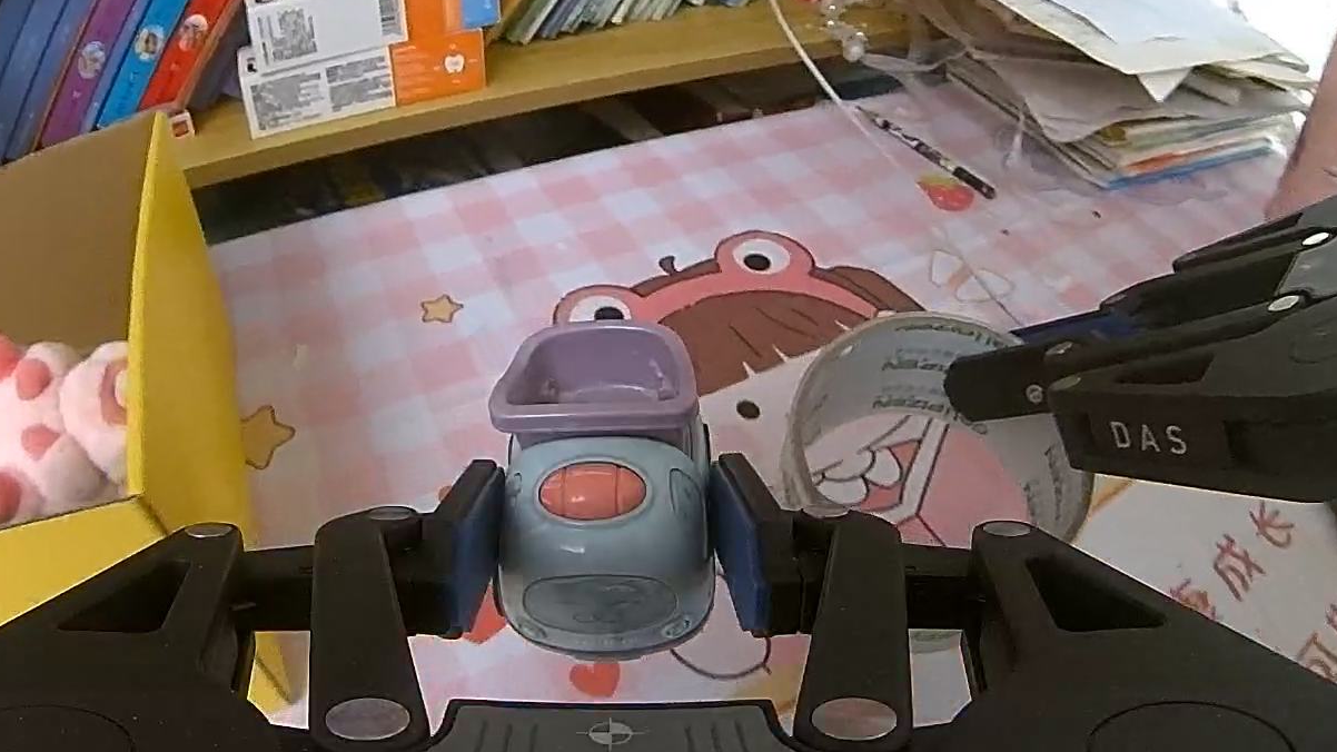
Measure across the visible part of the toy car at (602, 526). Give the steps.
Actual size: about 6.1 cm
Endpoints: (596, 321), (607, 658)
Size in the image = sqrt((607 - 596)^2 + (658 - 321)^2) = 337 px
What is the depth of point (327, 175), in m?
0.526
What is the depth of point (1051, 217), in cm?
46.0
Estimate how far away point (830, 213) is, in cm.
46.1
